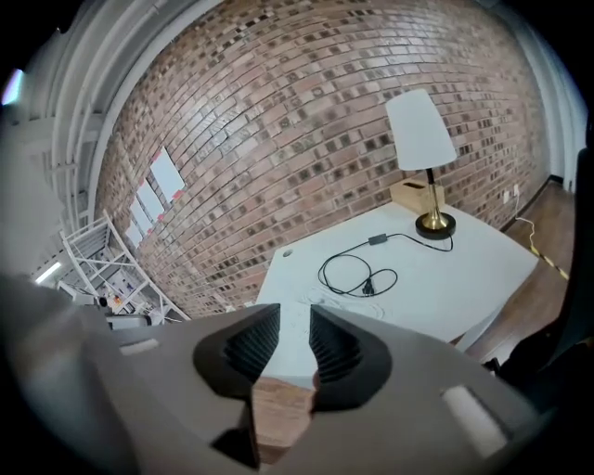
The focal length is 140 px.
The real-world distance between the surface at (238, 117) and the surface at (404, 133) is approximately 26 inches.
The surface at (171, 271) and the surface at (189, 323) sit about 59 inches from each other.
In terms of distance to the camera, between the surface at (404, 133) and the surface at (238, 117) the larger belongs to the surface at (238, 117).
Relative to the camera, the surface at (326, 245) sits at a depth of 23 inches.
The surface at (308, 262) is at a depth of 21 inches.
